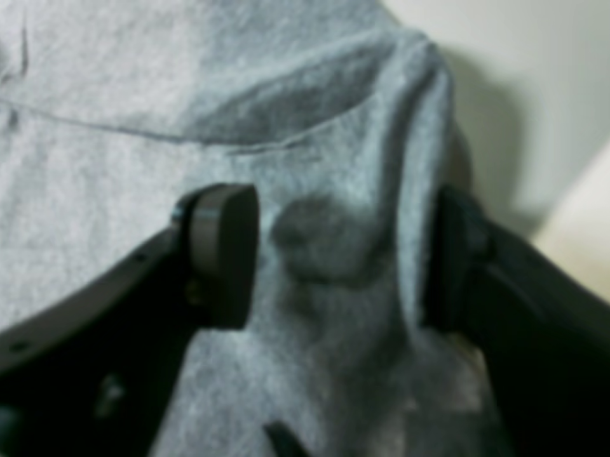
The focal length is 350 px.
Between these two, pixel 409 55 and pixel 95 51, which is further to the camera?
pixel 95 51

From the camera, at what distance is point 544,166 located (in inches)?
4.27

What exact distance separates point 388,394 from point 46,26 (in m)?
0.20

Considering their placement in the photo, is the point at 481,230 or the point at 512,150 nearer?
the point at 481,230

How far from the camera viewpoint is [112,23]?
0.15 metres

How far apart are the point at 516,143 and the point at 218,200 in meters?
0.10

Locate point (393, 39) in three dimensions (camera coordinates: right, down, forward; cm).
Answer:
(2.7, -5.8, 10.4)

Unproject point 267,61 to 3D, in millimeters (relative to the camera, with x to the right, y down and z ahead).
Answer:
(-14, -65, 137)

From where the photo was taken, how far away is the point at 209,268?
8.4 centimetres

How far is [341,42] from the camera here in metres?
0.11

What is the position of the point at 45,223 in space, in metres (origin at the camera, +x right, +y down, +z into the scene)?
(-0.107, -0.002, 0.153)

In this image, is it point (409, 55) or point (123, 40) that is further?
point (123, 40)

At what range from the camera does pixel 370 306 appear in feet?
0.36

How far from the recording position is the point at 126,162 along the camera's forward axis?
0.467 feet

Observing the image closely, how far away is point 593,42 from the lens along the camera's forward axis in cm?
10.6

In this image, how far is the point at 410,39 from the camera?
4.03 inches

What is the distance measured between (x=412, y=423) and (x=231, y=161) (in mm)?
105

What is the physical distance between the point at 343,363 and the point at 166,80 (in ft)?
0.40

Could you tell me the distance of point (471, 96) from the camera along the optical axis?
11.6 centimetres

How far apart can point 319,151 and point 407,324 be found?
6.3 cm

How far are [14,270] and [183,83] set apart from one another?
0.11 m
